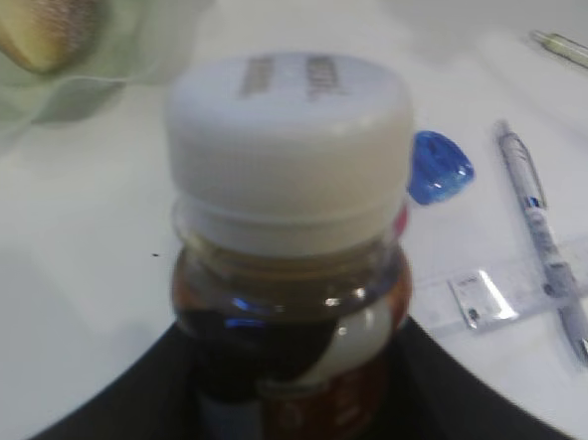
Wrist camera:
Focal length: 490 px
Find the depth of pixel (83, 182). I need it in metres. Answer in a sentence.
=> The camera sees pixel (83, 182) at a depth of 0.268m.
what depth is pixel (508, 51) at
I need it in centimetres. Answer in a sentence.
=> From the viewpoint of this photo, pixel (508, 51) is 34.7cm away.
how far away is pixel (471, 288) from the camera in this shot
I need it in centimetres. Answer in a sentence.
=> In this image, the depth of pixel (471, 288) is roughly 25.3cm.
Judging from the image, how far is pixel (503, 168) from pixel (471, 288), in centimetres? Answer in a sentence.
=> The distance of pixel (503, 168) from pixel (471, 288) is about 9.5cm.
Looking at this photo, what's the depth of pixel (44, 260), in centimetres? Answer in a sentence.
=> The camera is separated from pixel (44, 260) by 24.9cm.
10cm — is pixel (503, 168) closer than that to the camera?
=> no
